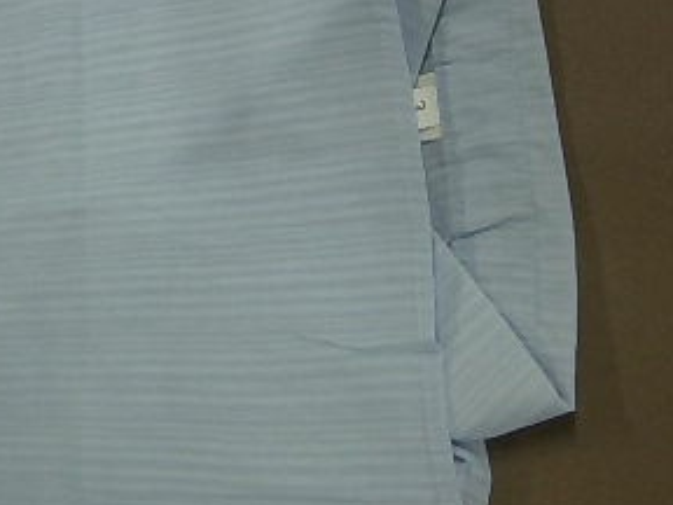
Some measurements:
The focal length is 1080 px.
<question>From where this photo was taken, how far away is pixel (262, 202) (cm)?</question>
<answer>Pixel (262, 202) sits about 42.5 centimetres away.</answer>
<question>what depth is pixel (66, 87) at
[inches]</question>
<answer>The camera is 18.1 inches from pixel (66, 87).</answer>
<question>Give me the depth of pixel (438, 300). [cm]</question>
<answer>The depth is 39.8 centimetres.</answer>
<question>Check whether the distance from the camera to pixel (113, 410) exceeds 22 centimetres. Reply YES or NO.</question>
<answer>YES</answer>
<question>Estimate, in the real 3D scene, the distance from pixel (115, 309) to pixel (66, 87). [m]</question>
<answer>0.100 metres</answer>
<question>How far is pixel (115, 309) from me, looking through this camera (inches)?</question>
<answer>The camera is 17.7 inches from pixel (115, 309).</answer>
